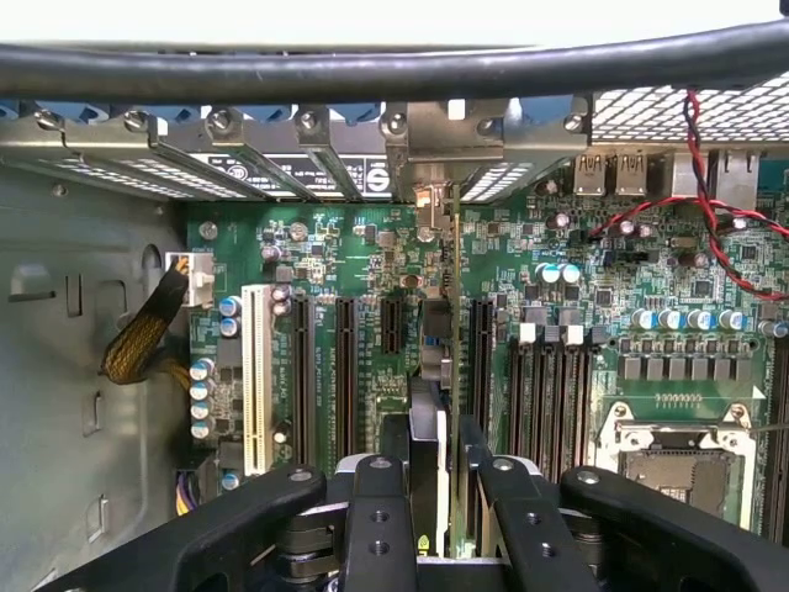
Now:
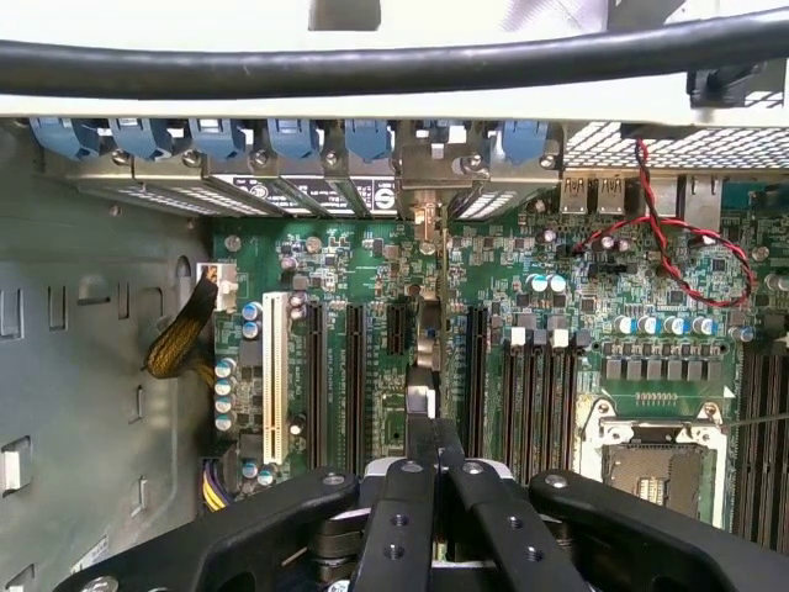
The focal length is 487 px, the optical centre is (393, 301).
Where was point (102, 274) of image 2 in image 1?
[45, 265]
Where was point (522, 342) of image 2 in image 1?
[531, 339]
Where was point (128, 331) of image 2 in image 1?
[82, 330]
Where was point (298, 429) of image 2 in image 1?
[284, 437]
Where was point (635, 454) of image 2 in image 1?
[655, 461]
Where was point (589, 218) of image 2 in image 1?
[606, 201]
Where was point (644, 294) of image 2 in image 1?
[665, 285]
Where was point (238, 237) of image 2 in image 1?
[214, 223]
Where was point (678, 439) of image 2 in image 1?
[702, 445]
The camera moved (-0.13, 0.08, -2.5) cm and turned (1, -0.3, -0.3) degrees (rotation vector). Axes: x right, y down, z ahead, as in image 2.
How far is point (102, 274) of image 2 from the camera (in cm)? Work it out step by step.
Match in image 1: (45, 265)
Lens distortion: small
Corrected for the turn = (45, 265) rotated by (-1, 0.3, 0.3) degrees = (49, 272)
Parallax in x = 49 - 102 = -53 px
Pixels from centre = 49 - 393 = -344 px
Depth = (focal length * move right - pixels from centre * move ahead) / parallax = (487 * (-0.13) - (-344) * (-2.5)) / (-53) = (-63.31 - 860) / (-53) = -923.31 / (-53) = 17.4 cm
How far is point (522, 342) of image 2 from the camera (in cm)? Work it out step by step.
Match in image 1: (531, 339)
Lens distortion: small
Corrected for the turn = (531, 339) rotated by (-1, 0.3, 0.3) degrees = (534, 348)
Parallax in x = 534 - 522 = 12 px
Pixels from centre = 534 - 393 = 141 px
Depth = (focal length * move right - pixels from centre * move ahead) / parallax = (487 * (-0.13) - 141 * (-2.5)) / 12 = (-63.31 - (-352.5)) / 12 = 289.19 / 12 = 24.1 cm
